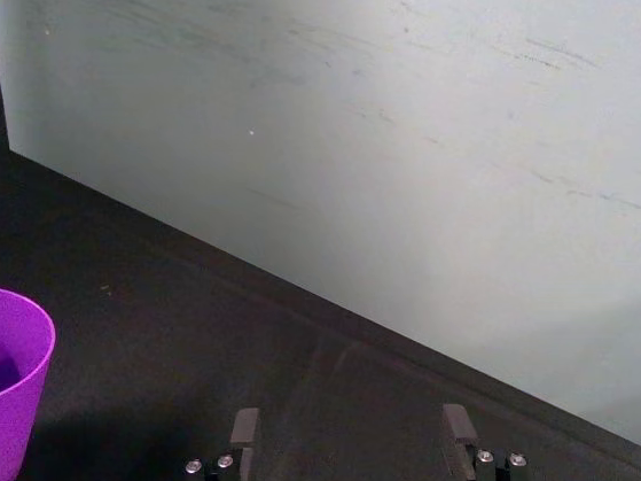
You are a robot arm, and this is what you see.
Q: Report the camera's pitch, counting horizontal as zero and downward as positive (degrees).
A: About 37 degrees
